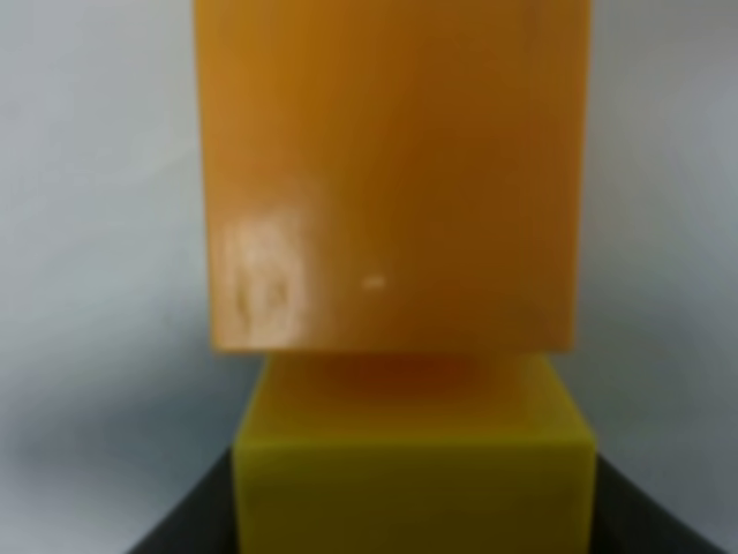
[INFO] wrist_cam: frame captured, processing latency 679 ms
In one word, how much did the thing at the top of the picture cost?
Unknown

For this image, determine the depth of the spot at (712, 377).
Along the camera's viewing axis, the spot at (712, 377) is 0.131 metres out.

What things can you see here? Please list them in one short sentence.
There is an orange block and a yellow block against a blurry grey background.

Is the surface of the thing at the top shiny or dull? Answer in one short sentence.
It looks shiny, with a pale reflection near its lower left corner.

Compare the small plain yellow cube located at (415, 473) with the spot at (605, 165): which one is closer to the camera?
Between the small plain yellow cube located at (415, 473) and the spot at (605, 165), the one closer to the camera is the small plain yellow cube located at (415, 473).

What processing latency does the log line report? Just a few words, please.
679 ms

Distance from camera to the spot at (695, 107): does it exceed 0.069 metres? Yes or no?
Yes.

